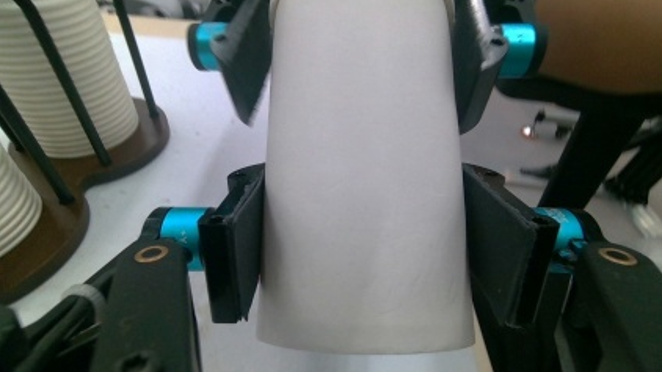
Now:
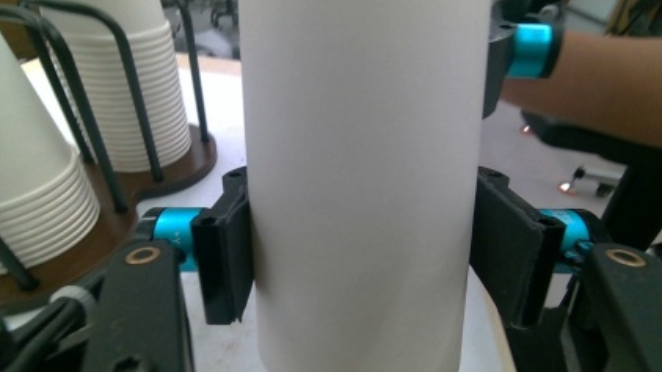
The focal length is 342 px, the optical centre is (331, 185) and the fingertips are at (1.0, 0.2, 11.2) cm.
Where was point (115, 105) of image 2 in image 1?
[37, 86]
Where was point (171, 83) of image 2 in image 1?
[104, 55]
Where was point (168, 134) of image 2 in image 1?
[110, 112]
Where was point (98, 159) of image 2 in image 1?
[27, 146]
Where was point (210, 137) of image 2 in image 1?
[160, 111]
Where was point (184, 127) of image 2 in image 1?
[128, 104]
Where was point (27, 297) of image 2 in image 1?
out of view
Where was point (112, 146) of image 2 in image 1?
[41, 131]
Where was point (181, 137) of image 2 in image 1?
[125, 115]
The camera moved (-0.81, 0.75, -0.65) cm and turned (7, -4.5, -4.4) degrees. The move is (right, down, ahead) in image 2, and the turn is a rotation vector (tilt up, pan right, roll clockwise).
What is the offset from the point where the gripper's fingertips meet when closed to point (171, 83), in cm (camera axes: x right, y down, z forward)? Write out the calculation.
Match in image 1: (104, 55)
Lens distortion: small, but the point shifts too little to triangulate reliably
Estimated depth ≈ 25.0 cm
Right of the camera = (x - centre x) * depth / focal length = (171 - 331) * 25.0 / 342 = -11.7 cm
Down from the camera = (y - centre y) * depth / focal length = (83 - 185) * 25.0 / 342 = -7.5 cm
Offset = (right, down, depth) - fingertips = (-11.7, -7.5, 25.0) - (1.0, 0.2, 11.2) = (-12.7, -7.7, 13.8) cm
Between the fingers? no
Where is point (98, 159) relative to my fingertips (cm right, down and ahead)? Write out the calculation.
Match in image 1: (27, 146)
Lens distortion: small
With the camera's turn undone = (27, 146) rotated by (-7, 4.5, 4.4) degrees = (77, 169)
Parallax in x = 77 - 98 = -21 px
Pixels from centre = 77 - 331 = -254 px
Depth = (focal length * move right - pixels from centre * move ahead) / parallax = (342 * (-0.81) - (-254) * (-0.65)) / (-21) = (-277.02 - 165.1) / (-21) = -442.12 / (-21) = 21.1 cm
Right of the camera ≈ -14.6 cm
Down from the camera ≈ -1.6 cm
Offset = (right, down, depth) - fingertips = (-14.6, -1.6, 21.1) - (1.0, 0.2, 11.2) = (-15.6, -1.8, 9.9) cm
Between the fingers? no
